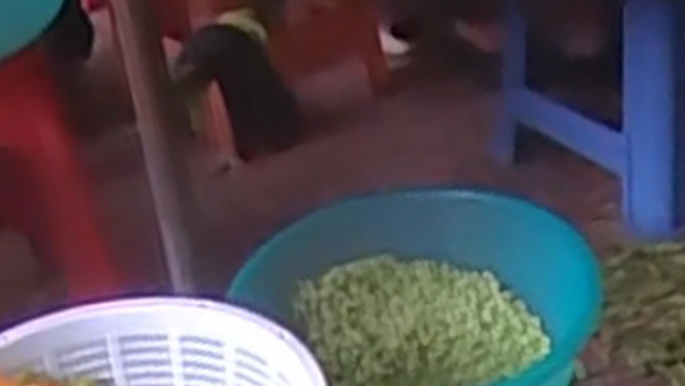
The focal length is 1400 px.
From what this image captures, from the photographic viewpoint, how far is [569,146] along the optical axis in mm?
2054

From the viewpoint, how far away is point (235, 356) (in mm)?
1397

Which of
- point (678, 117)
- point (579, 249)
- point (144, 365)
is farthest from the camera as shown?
point (678, 117)

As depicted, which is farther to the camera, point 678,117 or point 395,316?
point 678,117

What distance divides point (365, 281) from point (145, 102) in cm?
39.1

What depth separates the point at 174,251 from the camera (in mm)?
1567

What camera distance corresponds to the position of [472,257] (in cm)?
173.4

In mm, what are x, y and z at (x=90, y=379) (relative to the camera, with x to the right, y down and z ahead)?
(-254, 188, 1441)

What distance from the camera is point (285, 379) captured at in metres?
1.368

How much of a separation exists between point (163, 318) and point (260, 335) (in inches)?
4.08

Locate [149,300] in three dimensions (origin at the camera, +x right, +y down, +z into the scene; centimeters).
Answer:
(-19.2, 10.8, 141.7)

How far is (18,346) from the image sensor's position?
1.392 m

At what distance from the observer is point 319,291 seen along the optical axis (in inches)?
65.75

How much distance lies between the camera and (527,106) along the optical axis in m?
2.118

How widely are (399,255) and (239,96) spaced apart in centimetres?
31.1

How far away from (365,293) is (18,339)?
452mm

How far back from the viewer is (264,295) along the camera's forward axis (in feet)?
5.311

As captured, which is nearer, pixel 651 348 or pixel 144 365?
pixel 144 365

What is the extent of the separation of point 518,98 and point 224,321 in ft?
2.821

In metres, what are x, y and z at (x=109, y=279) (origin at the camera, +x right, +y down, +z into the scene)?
(-0.346, 0.130, 2.124)

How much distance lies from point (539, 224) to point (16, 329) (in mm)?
643

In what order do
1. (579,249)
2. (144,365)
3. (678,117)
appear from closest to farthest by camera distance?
(144,365) → (579,249) → (678,117)
